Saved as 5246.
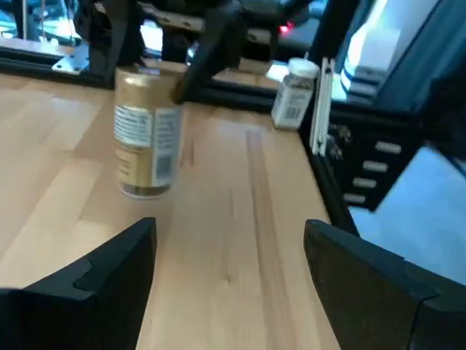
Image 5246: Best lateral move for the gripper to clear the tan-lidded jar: right.
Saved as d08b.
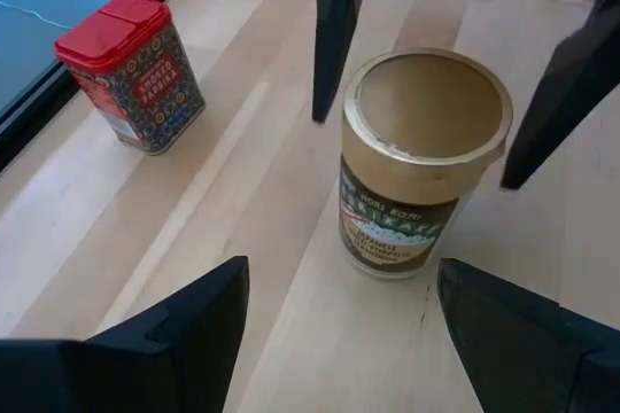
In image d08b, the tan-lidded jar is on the right.
